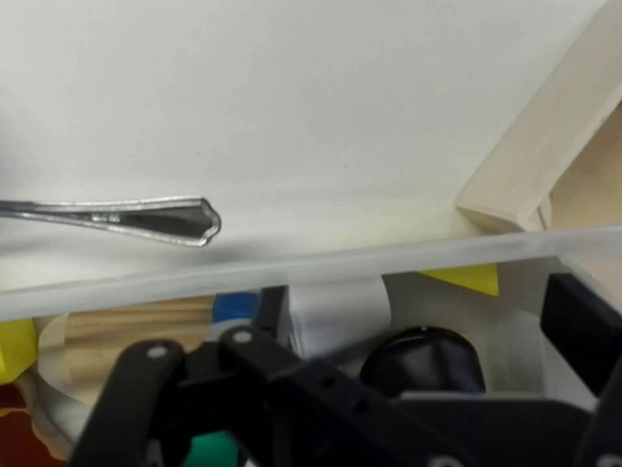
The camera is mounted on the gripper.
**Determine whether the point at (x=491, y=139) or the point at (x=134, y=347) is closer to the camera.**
the point at (x=134, y=347)

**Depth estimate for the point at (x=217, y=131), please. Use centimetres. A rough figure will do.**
23 cm

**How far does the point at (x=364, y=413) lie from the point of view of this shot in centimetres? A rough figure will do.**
8 cm

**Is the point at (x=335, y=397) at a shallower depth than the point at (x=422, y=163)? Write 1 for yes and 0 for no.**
1

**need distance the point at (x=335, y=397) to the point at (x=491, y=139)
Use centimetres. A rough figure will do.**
19 cm

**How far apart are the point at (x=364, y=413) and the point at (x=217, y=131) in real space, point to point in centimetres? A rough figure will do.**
17 cm

